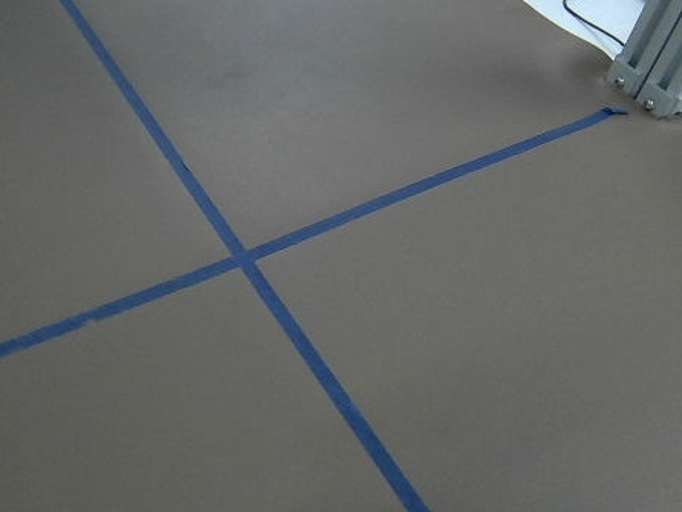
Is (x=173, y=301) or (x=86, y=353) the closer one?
(x=86, y=353)

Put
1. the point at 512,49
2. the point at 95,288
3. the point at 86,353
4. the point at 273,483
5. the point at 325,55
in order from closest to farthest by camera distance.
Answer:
1. the point at 273,483
2. the point at 86,353
3. the point at 95,288
4. the point at 325,55
5. the point at 512,49

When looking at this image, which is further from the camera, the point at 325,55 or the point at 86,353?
the point at 325,55

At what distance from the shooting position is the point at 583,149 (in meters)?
0.569

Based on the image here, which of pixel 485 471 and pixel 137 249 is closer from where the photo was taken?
pixel 485 471

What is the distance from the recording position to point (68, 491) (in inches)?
13.38

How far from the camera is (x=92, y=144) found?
50.4 centimetres

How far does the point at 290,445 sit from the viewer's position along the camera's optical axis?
37.3 cm

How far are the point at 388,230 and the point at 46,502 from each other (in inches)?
10.58

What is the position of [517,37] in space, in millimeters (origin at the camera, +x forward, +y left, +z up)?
(666, -161, 200)

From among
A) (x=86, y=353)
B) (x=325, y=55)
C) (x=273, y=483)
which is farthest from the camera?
(x=325, y=55)

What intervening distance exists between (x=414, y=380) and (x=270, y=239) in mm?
133

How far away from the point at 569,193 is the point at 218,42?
0.313 metres

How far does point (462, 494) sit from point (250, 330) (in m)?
0.148

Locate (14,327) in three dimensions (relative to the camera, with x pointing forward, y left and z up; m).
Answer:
(0.396, 0.188, -0.041)

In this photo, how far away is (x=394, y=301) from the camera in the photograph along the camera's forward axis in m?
0.446

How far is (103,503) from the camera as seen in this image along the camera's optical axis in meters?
0.339

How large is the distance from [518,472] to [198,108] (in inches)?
13.73

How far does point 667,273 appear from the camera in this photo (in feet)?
1.617

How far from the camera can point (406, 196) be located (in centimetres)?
50.9

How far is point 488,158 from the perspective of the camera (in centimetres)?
54.9

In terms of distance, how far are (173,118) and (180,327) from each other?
194 millimetres

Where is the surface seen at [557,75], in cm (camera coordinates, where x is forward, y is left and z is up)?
(63.2, -18.6, 15.6)
